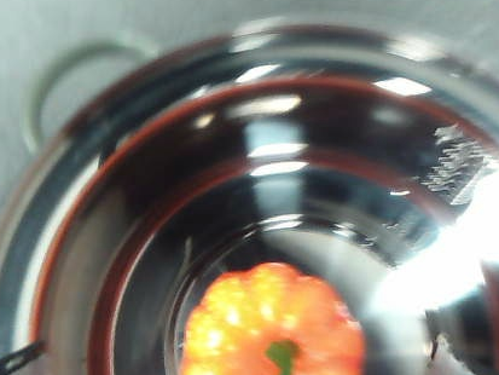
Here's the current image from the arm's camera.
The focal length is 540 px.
left-right and up-down from the gripper's centerline to the pumpkin (cm)	right 1.3, then down 3.7
remaining stroke from fingertips to the pumpkin (cm)	5.8
